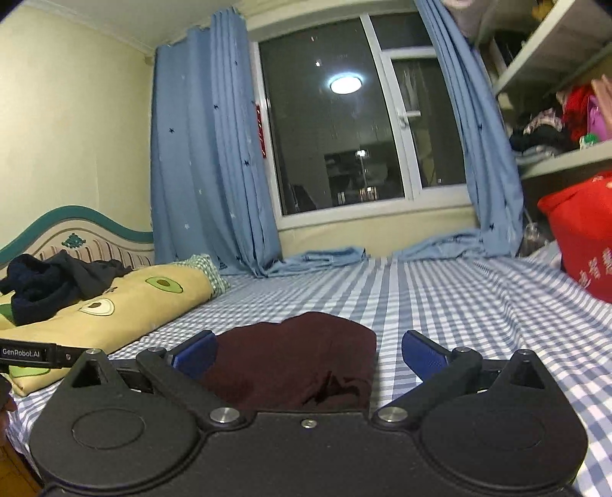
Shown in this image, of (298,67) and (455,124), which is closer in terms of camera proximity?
(455,124)

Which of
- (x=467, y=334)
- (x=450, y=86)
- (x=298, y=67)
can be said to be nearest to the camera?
(x=467, y=334)

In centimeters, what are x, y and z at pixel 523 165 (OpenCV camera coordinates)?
(102.6, -47.0, 103.3)

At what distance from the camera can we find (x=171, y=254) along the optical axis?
1.856 m

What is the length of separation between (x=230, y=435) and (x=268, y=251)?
1.548 meters

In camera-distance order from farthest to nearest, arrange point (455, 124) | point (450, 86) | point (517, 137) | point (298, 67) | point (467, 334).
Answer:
point (298, 67), point (455, 124), point (450, 86), point (517, 137), point (467, 334)

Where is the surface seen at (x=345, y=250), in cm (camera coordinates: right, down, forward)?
(19.3, -7.1, 156.4)

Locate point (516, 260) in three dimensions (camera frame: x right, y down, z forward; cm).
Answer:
(79.5, -1.1, 88.9)

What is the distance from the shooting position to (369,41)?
1.472 m

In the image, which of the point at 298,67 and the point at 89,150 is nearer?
the point at 89,150

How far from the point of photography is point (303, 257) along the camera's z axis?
1598 mm

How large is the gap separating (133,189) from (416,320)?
192.9cm

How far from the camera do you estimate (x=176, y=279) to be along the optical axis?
3.350 ft

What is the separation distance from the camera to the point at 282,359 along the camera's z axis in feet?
1.319

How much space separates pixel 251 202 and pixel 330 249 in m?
0.526

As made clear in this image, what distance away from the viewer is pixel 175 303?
93.7 cm

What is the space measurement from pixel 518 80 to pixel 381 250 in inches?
49.24

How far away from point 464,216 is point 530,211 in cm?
39.8

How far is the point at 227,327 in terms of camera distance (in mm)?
777

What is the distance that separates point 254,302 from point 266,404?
0.760 meters

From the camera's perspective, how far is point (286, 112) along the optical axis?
1732mm

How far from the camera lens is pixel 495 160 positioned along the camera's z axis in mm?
1087

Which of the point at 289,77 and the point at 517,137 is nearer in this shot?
the point at 517,137
